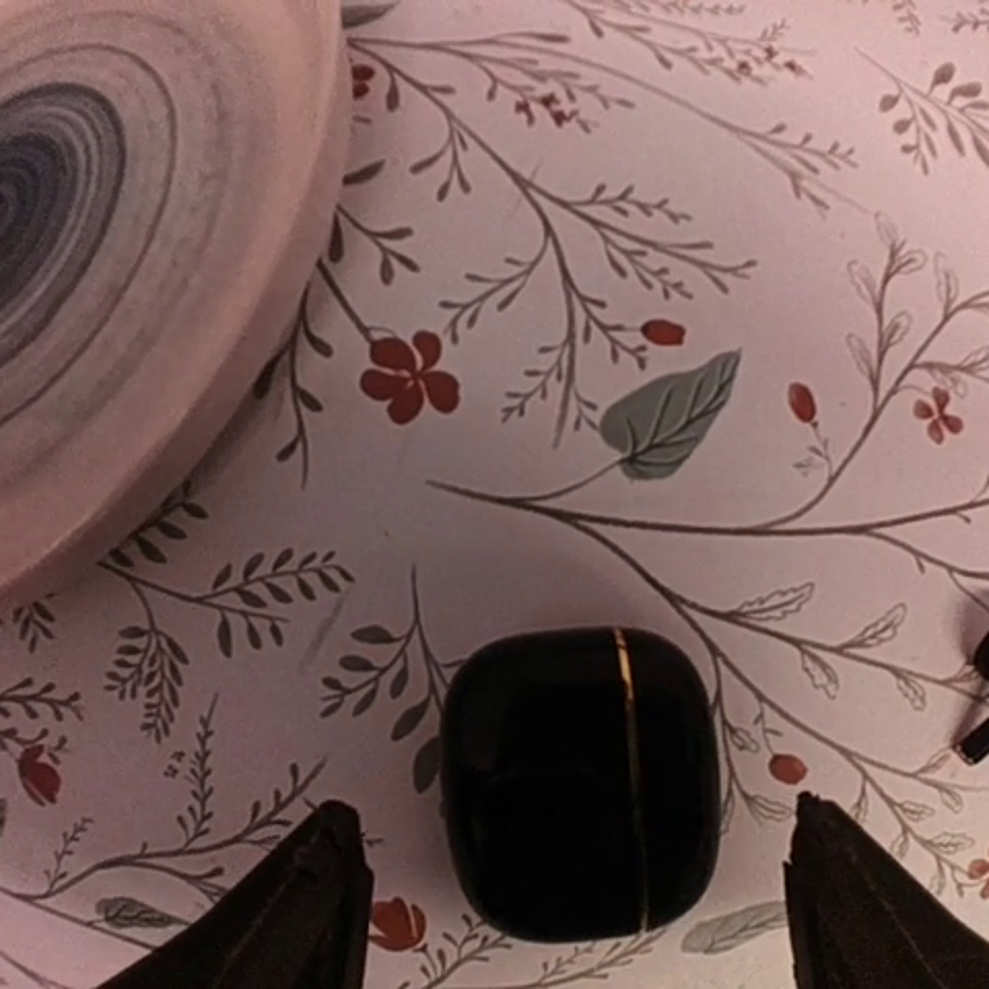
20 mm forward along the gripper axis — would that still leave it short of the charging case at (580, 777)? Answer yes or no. no
